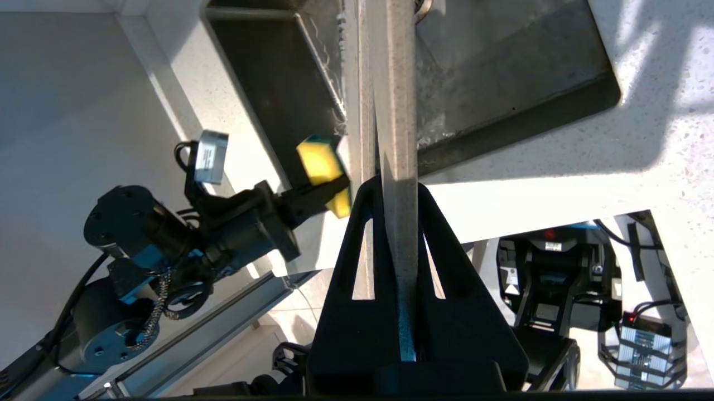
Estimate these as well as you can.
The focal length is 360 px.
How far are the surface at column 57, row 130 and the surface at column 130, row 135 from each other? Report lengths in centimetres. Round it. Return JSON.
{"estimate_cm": 10}

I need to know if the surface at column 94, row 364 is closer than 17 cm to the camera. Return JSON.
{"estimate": false}

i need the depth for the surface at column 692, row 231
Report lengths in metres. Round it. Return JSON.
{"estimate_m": 0.32}

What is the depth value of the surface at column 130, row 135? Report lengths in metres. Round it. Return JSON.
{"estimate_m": 0.65}

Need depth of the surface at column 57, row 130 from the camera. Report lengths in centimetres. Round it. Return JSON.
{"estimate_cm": 57}

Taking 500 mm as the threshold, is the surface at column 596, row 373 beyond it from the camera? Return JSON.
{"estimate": true}

